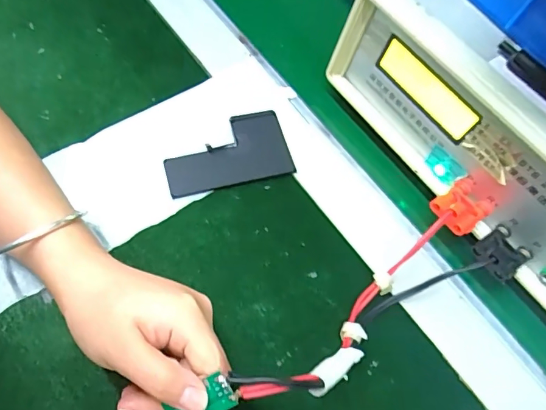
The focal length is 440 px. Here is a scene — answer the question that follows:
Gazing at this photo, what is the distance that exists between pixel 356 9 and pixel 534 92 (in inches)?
4.86

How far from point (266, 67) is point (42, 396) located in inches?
12.28

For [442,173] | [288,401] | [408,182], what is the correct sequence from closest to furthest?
[288,401]
[442,173]
[408,182]

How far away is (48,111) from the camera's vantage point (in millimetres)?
332

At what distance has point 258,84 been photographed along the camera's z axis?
1.285 ft

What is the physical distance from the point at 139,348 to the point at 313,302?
13.5cm

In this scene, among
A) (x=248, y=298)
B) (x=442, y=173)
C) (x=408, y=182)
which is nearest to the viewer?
(x=248, y=298)

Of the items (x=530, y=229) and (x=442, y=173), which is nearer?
(x=530, y=229)

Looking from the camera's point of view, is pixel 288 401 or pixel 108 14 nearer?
pixel 288 401

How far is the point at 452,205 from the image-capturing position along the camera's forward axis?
315mm

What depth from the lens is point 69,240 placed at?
23.9cm

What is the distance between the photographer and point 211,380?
0.704 ft

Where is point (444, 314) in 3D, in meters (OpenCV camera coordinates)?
(0.116, 0.076, 0.323)

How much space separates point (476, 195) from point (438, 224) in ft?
0.129

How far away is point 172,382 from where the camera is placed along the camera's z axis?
0.671 feet

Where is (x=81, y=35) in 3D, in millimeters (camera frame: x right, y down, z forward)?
(-171, -150, 370)

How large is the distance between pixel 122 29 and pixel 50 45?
0.209 ft

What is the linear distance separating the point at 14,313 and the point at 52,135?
0.447ft

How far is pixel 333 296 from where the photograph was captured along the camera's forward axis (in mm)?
312

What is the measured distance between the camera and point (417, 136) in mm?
342

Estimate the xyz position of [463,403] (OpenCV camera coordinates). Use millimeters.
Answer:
(119, 126, 298)

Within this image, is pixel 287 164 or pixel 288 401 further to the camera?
pixel 287 164

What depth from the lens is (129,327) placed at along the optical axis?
211 mm
